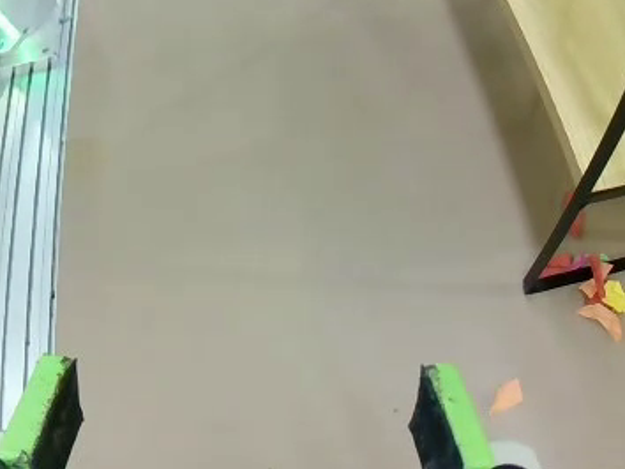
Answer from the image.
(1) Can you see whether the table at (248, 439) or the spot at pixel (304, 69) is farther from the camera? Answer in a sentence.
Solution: As for the table at (248, 439) and the spot at pixel (304, 69), the farther away is the spot at pixel (304, 69).
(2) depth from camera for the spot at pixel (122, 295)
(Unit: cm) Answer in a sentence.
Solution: The distance between the camera and the spot at pixel (122, 295) comes out to 52.8 cm.
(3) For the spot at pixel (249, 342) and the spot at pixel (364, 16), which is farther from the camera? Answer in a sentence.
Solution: Measured from the camera, the farther of the spot at pixel (249, 342) and the spot at pixel (364, 16) is the spot at pixel (364, 16).
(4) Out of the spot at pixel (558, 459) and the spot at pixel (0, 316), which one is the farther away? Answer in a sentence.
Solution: When the spot at pixel (558, 459) and the spot at pixel (0, 316) are compared by camera distance, the farther is the spot at pixel (0, 316).
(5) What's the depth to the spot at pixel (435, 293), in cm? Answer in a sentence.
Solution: Measured from the camera, the spot at pixel (435, 293) is 50.7 cm away.
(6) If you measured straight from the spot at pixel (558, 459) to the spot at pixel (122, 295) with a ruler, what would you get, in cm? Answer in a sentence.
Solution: Taking depth into account, the spot at pixel (558, 459) and the spot at pixel (122, 295) are 38.1 cm apart.
